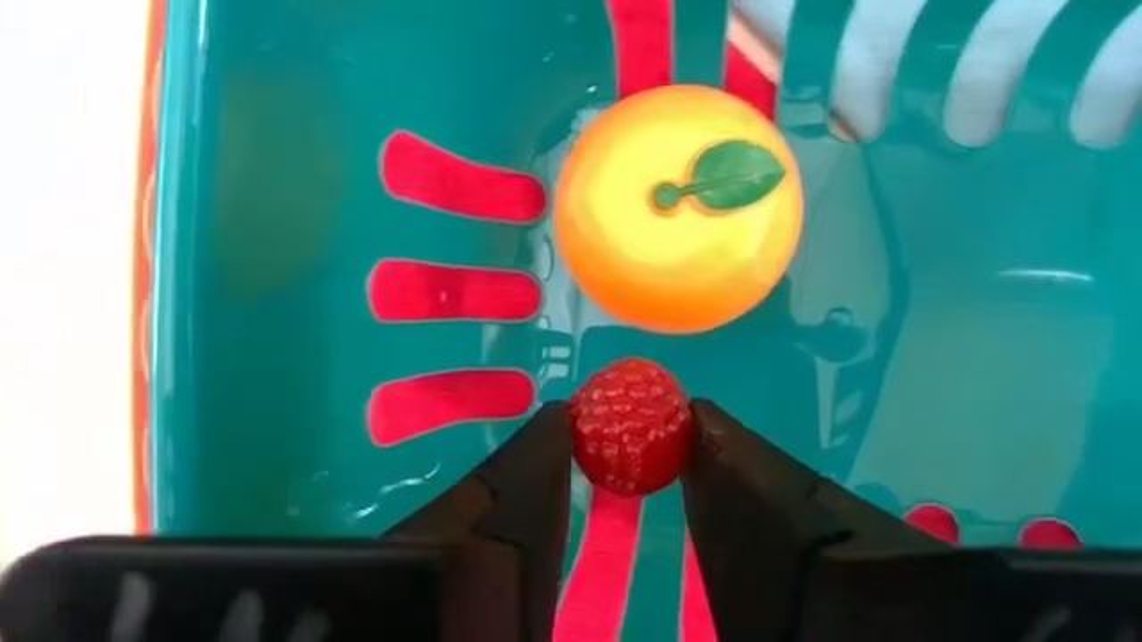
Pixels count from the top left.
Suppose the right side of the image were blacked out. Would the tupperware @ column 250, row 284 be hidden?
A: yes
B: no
B: no

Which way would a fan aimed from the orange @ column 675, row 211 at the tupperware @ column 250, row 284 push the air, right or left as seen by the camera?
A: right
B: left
B: left

